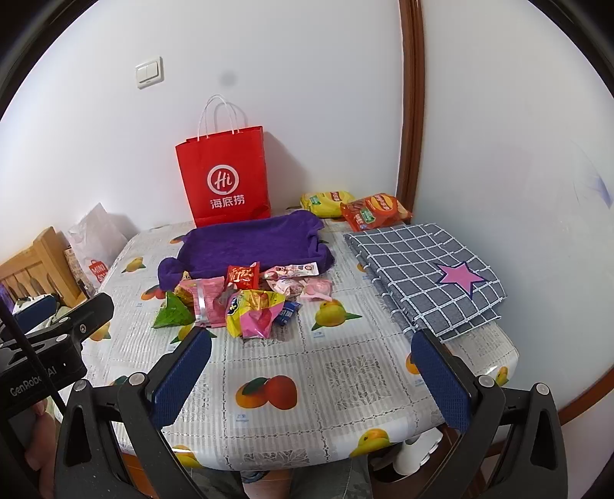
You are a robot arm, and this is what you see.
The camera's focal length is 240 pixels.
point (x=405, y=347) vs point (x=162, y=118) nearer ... point (x=405, y=347)
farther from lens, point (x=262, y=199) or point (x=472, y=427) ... point (x=262, y=199)
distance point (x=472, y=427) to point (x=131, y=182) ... 89.8 cm
